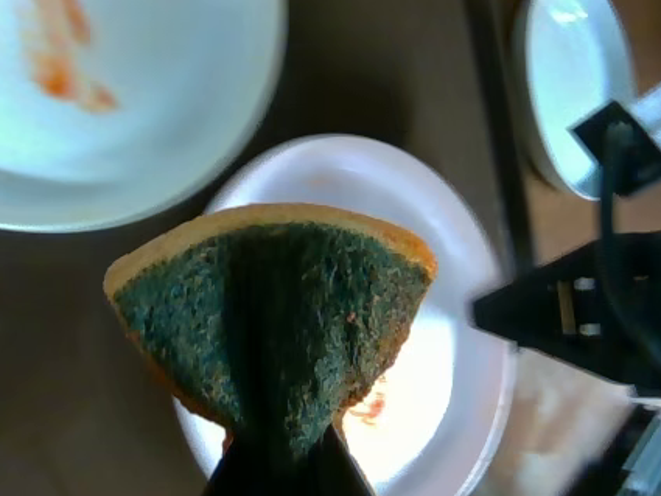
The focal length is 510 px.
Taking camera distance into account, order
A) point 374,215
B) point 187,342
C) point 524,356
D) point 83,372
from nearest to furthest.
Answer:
1. point 187,342
2. point 83,372
3. point 374,215
4. point 524,356

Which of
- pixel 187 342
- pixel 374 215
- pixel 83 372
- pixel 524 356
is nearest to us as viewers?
pixel 187 342

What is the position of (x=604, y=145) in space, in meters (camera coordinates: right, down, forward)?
(0.126, -0.047, 0.244)

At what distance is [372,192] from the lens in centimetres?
27.3

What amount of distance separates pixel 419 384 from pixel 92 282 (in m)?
0.192

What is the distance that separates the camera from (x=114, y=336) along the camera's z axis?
0.617 feet

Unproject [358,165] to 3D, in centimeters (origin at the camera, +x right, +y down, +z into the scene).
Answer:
(1.4, -4.3, 26.8)

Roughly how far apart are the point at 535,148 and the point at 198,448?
0.319 meters

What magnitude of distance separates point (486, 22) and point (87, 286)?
1.070 feet

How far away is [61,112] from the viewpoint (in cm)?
17.4

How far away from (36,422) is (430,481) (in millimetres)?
211

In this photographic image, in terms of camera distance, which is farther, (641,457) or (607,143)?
(641,457)

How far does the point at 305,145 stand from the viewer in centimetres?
24.0

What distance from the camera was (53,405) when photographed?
0.563ft

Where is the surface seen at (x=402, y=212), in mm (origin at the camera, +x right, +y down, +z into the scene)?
(39, -20, 287)

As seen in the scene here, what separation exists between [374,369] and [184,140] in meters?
0.149

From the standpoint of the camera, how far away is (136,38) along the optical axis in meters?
0.191

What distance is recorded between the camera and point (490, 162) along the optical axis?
365 mm

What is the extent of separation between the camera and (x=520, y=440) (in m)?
0.373

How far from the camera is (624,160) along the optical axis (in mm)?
239

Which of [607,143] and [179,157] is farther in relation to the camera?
[607,143]

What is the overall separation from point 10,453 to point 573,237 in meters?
0.424

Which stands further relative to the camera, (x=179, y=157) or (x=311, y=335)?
(x=179, y=157)
